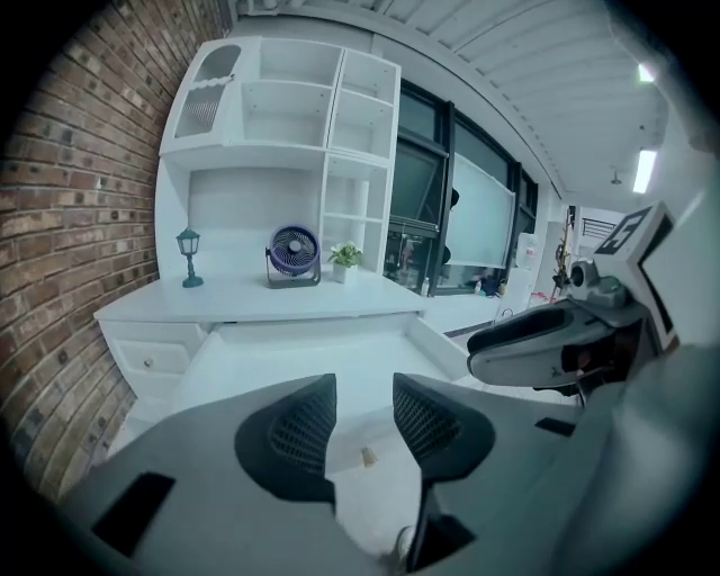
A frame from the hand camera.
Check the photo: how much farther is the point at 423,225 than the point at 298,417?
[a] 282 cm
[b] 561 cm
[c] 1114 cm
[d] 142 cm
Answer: d
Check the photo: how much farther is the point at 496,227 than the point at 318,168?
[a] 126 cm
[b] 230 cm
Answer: a
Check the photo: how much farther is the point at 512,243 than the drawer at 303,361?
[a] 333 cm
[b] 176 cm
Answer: b
